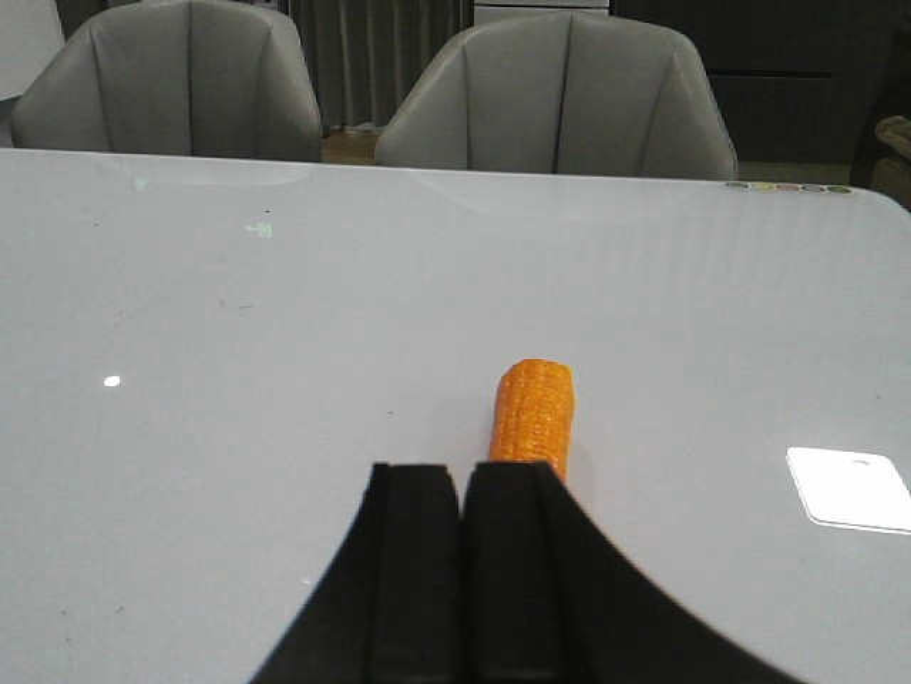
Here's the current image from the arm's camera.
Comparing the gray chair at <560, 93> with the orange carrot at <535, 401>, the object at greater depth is the gray chair.
